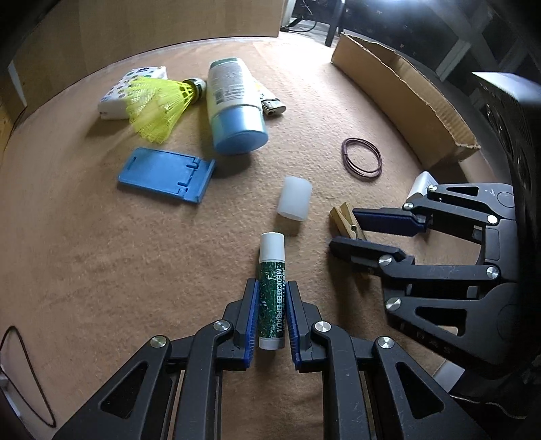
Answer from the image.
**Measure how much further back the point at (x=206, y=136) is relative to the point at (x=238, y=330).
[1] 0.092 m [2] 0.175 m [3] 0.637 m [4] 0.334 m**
[1] 0.092 m

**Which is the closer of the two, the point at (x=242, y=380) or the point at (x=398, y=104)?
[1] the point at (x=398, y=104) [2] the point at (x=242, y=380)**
[2] the point at (x=242, y=380)

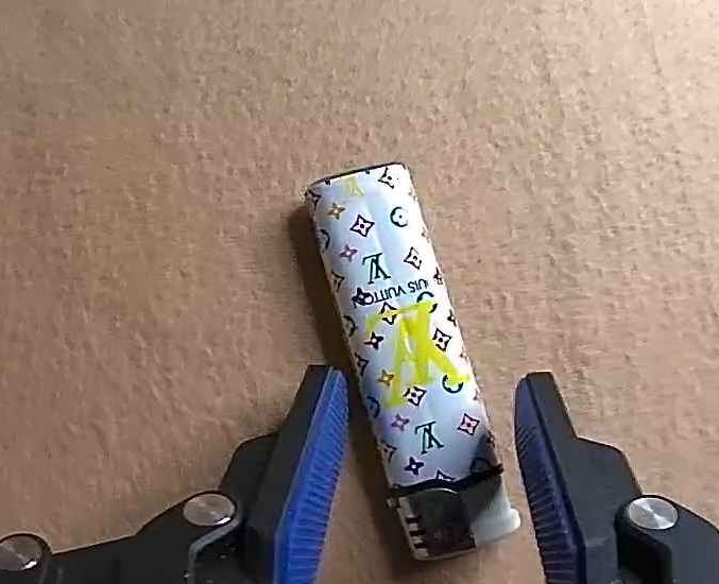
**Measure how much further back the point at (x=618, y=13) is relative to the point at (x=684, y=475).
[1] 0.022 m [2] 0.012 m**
[1] 0.022 m

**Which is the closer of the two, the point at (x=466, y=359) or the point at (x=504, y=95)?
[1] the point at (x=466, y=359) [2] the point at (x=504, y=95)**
[1] the point at (x=466, y=359)

